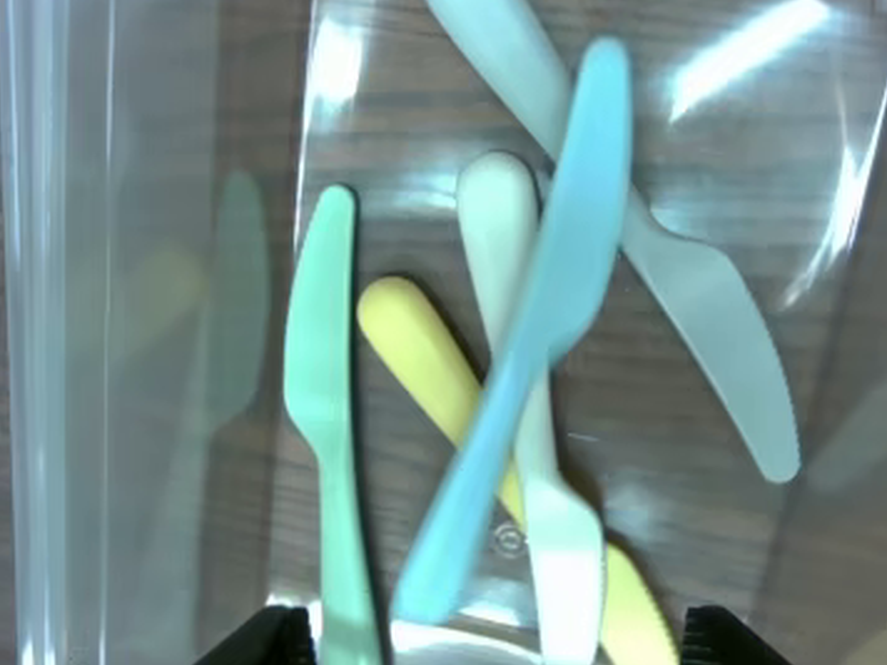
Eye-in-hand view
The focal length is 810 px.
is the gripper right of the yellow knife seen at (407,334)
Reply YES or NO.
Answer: YES
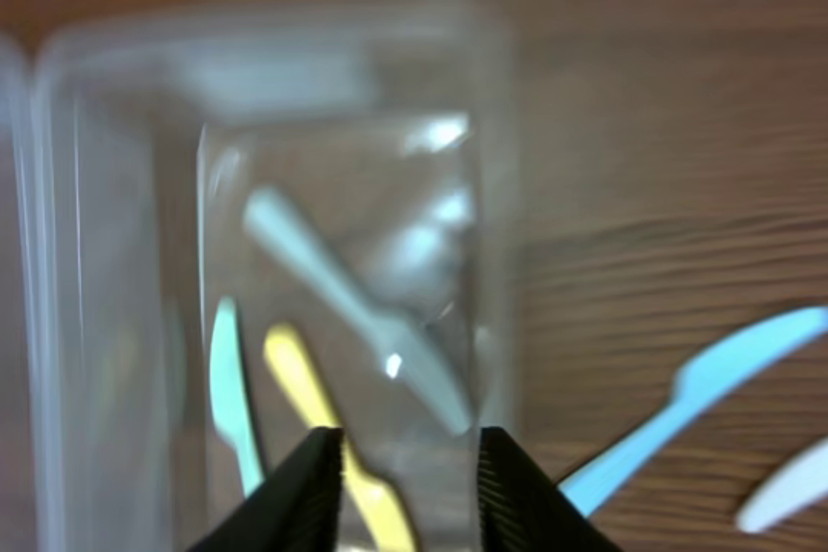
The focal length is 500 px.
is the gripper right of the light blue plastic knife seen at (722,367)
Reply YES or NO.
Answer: NO
